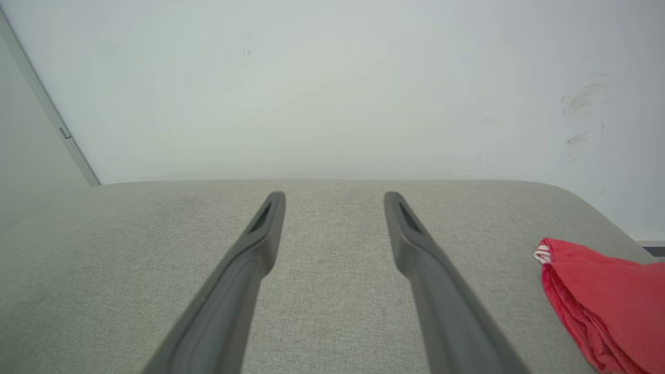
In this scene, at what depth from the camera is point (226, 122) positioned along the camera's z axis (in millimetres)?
682

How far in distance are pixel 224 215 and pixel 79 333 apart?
222 mm

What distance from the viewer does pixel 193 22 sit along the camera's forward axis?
1.884 ft

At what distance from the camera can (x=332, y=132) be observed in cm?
64.9

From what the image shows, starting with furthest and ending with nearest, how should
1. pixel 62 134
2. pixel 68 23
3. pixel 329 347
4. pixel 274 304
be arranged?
pixel 62 134, pixel 68 23, pixel 274 304, pixel 329 347

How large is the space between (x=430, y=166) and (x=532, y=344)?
0.484 metres

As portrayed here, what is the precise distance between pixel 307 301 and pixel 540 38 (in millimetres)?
649

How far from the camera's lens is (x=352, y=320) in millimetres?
252

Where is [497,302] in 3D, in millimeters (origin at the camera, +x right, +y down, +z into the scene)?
(172, 123, 256)

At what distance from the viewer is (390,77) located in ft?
1.871

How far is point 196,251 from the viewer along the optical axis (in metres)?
0.354

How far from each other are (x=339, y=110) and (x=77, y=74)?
29.51 inches

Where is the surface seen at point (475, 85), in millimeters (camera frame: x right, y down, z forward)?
(316, -214, 553)

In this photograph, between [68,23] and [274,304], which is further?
[68,23]

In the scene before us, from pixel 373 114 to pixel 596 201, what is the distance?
24.94 inches

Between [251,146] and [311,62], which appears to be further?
[251,146]

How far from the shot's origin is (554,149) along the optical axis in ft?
1.942

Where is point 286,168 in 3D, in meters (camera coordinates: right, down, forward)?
(-0.128, -0.043, 0.721)

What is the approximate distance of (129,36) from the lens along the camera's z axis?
24.05 inches

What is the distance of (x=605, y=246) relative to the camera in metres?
0.315

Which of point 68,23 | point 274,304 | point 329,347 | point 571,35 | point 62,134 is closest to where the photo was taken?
point 329,347

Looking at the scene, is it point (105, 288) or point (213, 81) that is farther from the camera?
point (213, 81)

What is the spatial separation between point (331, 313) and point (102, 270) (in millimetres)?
322
